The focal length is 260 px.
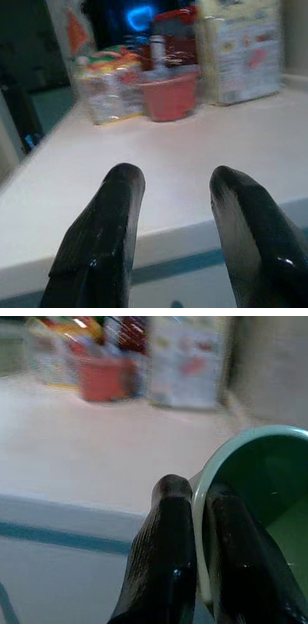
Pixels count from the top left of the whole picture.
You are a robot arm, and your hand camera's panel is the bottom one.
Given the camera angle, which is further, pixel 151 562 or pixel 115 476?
pixel 115 476

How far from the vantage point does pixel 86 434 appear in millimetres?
380

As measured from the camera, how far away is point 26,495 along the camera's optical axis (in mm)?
243

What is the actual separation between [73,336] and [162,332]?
0.219 metres

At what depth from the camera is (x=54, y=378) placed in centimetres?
57.3

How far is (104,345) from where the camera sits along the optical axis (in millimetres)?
534

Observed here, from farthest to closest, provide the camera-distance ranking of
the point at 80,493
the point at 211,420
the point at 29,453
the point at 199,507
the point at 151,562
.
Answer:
the point at 211,420
the point at 29,453
the point at 80,493
the point at 199,507
the point at 151,562

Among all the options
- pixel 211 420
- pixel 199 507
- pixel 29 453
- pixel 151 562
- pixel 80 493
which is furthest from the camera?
pixel 211 420

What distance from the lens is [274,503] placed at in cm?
13.0

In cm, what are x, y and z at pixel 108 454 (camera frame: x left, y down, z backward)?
(5.6, -1.9, -32.5)

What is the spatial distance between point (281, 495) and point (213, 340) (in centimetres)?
36.1

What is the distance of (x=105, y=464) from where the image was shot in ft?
0.988

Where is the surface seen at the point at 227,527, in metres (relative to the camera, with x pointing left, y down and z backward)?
(-0.019, 0.015, -0.065)

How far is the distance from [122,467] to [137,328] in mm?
347

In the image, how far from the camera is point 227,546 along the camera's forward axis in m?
0.061

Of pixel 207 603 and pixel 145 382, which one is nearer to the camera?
pixel 207 603

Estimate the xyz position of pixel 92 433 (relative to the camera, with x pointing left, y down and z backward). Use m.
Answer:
(0.090, -0.055, -0.390)

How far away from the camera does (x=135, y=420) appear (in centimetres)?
45.1

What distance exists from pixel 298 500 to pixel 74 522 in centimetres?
17.5

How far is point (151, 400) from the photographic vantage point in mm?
513

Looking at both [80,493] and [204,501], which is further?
[80,493]

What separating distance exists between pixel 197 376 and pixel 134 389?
0.433 ft

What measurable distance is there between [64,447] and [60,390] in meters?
0.313
